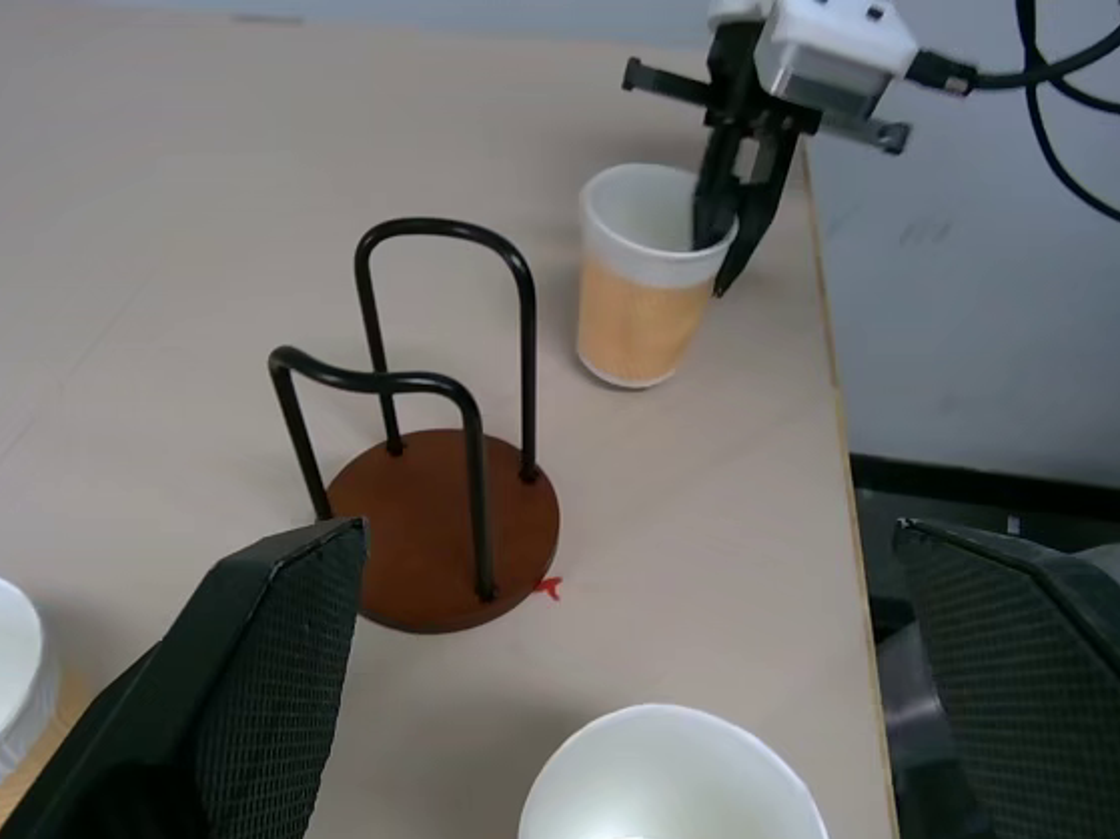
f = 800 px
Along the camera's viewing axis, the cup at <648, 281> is 13.9 inches out.
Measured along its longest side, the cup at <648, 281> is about 4.1 inches.
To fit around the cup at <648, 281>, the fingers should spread 2.4 inches.
